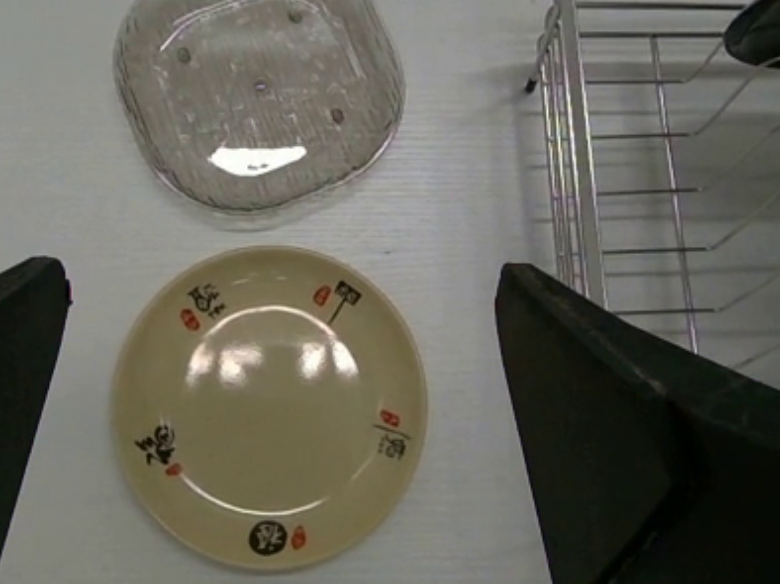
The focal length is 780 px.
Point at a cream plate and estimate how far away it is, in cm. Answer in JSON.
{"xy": [272, 402], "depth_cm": 38.4}
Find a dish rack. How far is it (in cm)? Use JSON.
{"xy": [757, 214], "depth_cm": 41.9}
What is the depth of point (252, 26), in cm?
43.0
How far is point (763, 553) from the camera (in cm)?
6.2
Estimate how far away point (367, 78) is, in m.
0.425
